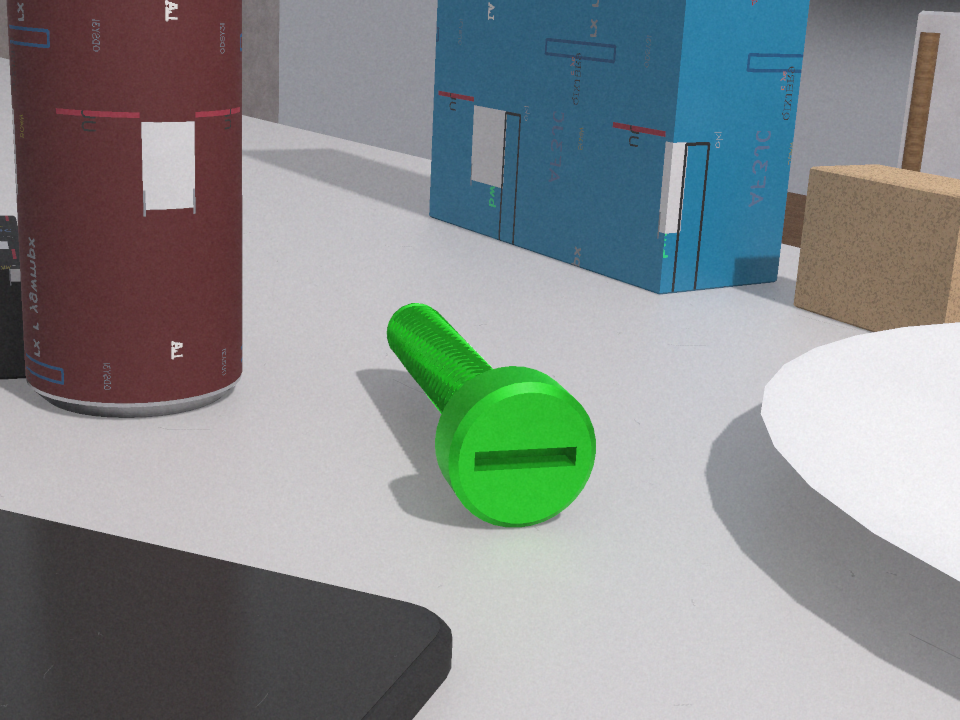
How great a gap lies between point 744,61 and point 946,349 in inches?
5.99

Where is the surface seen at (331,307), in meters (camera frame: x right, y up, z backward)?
(-0.049, 0.017, -0.420)

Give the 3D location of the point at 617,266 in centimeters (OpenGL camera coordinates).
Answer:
(5.1, 3.5, -48.0)

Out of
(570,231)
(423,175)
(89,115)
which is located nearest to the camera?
(89,115)

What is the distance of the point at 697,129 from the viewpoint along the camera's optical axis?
1.478 feet

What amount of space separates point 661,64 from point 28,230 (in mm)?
236

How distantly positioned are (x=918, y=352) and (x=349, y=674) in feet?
0.702

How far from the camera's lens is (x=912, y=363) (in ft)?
1.097

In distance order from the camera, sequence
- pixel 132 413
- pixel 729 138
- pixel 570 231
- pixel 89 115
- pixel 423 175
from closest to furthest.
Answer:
pixel 89 115, pixel 132 413, pixel 729 138, pixel 570 231, pixel 423 175

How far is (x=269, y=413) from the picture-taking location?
315 millimetres

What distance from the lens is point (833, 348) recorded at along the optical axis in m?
0.330

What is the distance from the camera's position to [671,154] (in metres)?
0.448

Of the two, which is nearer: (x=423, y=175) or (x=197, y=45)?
(x=197, y=45)

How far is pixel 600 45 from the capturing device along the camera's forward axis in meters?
0.474

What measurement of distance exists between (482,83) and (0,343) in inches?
10.78

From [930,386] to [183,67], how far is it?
0.648 ft

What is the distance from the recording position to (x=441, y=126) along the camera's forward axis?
57.5 centimetres

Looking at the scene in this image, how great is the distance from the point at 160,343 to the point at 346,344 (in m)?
0.086

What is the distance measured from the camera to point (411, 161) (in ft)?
2.553

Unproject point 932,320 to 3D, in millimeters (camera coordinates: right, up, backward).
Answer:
(142, 12, -402)

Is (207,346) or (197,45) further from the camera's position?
(207,346)

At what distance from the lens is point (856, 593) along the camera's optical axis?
234mm

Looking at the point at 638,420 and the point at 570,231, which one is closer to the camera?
the point at 638,420
